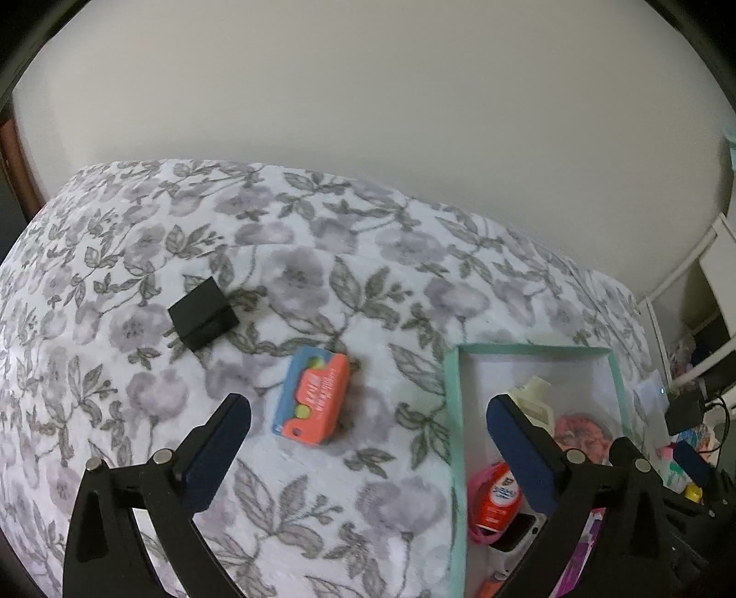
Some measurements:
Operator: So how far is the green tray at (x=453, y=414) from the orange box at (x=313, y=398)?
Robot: 10.6 centimetres
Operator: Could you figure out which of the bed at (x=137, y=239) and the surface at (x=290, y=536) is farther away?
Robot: the bed at (x=137, y=239)
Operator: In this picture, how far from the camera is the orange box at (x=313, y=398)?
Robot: 19.1 centimetres
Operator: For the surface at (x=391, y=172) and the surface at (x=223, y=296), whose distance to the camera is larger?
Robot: the surface at (x=391, y=172)
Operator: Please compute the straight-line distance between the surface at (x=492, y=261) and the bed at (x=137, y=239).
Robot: 45.6 centimetres
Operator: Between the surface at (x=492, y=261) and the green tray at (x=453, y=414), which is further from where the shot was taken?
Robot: the surface at (x=492, y=261)
